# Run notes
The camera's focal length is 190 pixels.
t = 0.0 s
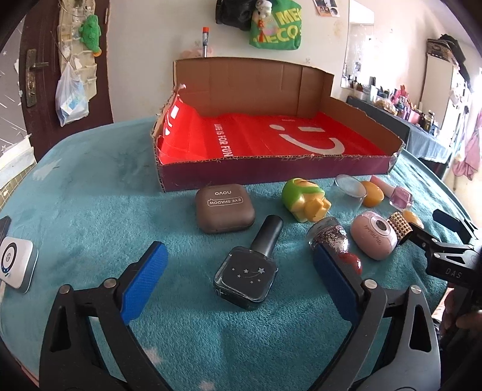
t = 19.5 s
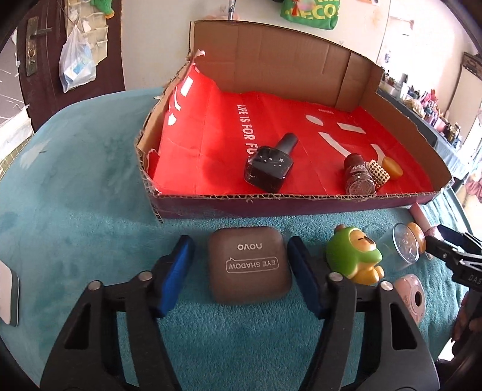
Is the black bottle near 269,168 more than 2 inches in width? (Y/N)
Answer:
N
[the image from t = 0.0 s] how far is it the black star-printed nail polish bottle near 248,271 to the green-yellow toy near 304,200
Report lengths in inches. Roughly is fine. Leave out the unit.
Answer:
3
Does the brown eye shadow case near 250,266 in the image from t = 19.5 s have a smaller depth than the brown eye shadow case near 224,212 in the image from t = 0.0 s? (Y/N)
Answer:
Y
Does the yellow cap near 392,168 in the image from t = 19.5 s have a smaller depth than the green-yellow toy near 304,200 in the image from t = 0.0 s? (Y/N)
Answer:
N
